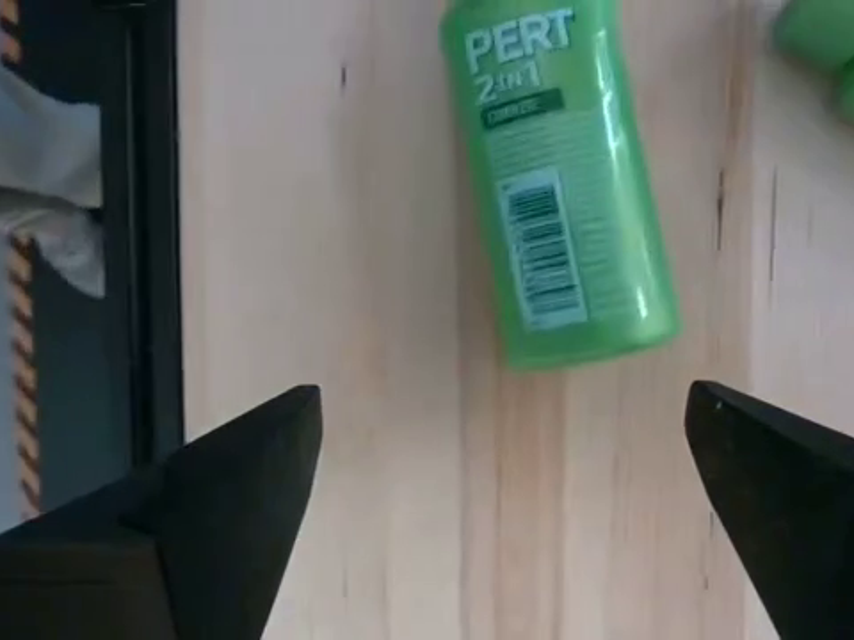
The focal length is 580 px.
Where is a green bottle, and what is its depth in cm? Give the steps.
Position in the image: (539, 79)
Edges: (476, 190), (643, 156)
Size in the image = √((643 - 476)² + (190 - 156)²) = 170 px
Actual size ≈ 3.4 cm
Distance = focal length · actual size / size in the image = 580 · 3.4 / 170 = 11.6 cm
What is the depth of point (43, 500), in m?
0.149
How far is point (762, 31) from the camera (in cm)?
13.4
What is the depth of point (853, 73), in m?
0.118
